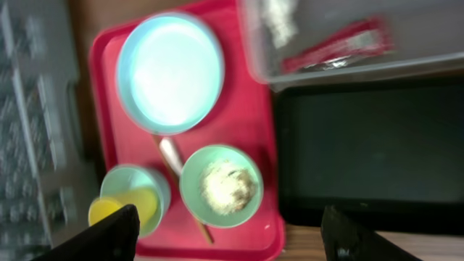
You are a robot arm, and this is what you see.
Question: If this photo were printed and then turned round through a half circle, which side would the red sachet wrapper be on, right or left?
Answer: Left

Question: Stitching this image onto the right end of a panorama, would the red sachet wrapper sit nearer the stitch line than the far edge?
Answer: No

